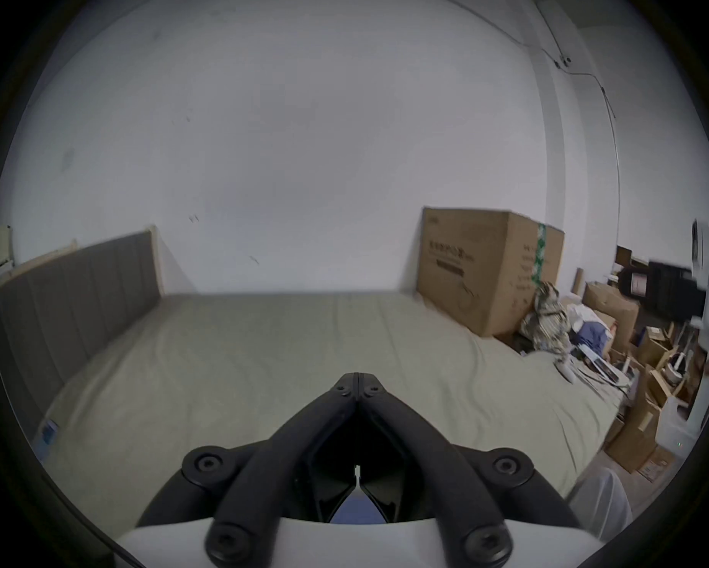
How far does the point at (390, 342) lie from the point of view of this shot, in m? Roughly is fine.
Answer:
approximately 0.72m
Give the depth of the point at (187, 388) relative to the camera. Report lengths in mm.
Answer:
approximately 401mm
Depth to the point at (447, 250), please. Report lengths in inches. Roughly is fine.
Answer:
approximately 39in
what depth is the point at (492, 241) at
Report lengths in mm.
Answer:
approximately 711mm
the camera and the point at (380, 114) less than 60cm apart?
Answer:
no
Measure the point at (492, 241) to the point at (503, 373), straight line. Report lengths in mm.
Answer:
approximately 481mm
